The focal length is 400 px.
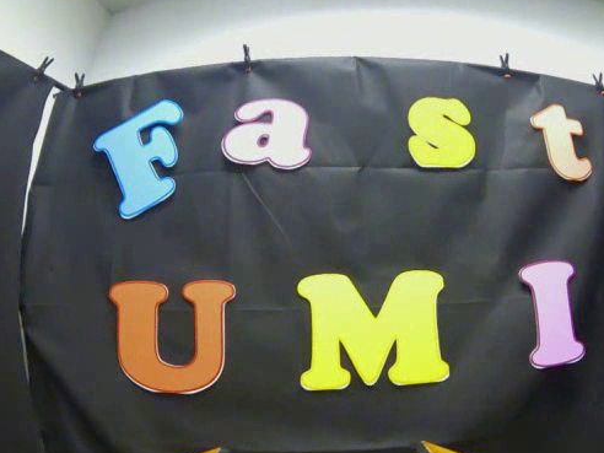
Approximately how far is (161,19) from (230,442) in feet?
5.27

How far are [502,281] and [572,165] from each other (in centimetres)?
42.7

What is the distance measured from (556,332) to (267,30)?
51.92 inches

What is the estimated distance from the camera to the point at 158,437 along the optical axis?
0.72 m

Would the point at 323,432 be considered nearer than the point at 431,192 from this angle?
Yes

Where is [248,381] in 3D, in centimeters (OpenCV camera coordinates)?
(-11.9, 37.1, 77.1)

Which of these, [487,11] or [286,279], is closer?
[286,279]

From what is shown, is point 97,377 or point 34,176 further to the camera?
point 34,176

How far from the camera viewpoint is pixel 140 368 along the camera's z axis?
0.78m

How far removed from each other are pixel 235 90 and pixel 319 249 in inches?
22.05

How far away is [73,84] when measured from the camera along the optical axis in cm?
113.2

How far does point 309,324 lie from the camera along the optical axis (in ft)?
2.68

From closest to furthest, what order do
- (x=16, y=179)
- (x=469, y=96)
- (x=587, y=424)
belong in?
(x=587, y=424) < (x=16, y=179) < (x=469, y=96)

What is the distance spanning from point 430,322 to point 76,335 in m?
0.83

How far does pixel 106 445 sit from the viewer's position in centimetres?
71.3

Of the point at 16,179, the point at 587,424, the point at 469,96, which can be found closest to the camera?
the point at 587,424

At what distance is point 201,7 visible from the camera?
1.26 metres

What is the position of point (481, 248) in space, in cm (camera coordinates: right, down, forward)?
(42.9, 5.0, 86.7)

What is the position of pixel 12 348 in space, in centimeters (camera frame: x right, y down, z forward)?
(-70.5, 29.2, 70.9)

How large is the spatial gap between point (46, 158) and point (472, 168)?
1.16 m

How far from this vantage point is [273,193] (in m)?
0.92

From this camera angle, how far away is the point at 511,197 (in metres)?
0.89

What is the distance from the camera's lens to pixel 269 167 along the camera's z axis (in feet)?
3.09
